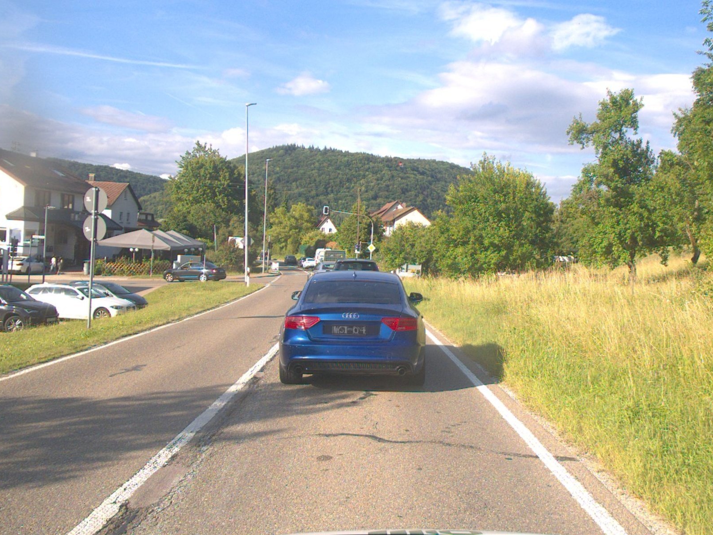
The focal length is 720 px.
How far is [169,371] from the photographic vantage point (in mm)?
10072

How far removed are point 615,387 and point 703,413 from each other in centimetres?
207

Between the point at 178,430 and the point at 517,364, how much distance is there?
4656 mm

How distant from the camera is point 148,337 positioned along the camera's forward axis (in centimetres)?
1454

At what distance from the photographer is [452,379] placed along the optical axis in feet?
31.5

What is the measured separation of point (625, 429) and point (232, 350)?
7.79 m

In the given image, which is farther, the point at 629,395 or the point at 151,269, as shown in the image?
the point at 151,269

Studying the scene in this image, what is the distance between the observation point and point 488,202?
3544cm

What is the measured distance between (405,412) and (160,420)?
2.42 meters

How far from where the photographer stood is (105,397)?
26.5ft

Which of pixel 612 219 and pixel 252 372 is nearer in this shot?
pixel 252 372

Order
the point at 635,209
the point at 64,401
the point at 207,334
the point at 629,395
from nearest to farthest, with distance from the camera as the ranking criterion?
the point at 629,395
the point at 64,401
the point at 207,334
the point at 635,209

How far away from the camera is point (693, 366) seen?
27.1ft

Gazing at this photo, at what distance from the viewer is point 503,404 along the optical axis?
7898 mm

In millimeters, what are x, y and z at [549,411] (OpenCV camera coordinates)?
(1987, 1409, 7336)

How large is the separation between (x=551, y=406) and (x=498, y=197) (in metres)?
28.1

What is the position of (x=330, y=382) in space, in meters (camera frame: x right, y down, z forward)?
(-0.31, 1.31, 8.60)

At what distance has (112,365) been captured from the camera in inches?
421

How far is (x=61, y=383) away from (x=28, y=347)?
19.4 feet

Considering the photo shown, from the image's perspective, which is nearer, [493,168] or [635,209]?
[635,209]

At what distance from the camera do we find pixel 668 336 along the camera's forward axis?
988 cm

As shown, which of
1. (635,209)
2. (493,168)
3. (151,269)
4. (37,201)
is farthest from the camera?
(37,201)

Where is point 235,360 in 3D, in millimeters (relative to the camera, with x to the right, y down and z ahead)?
(-1873, 1368, 11220)
